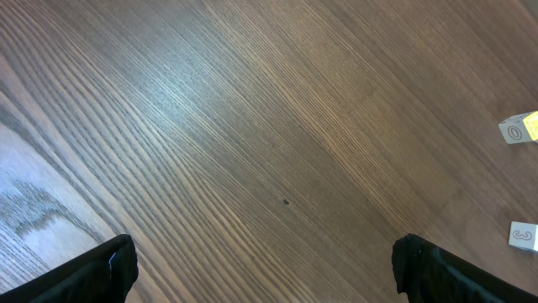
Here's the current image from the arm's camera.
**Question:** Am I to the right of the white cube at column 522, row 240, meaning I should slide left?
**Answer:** No

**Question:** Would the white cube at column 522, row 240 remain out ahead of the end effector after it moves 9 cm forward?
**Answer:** Yes

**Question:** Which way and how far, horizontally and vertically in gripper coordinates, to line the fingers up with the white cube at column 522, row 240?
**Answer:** 31.1 cm to the right; 17.1 cm down

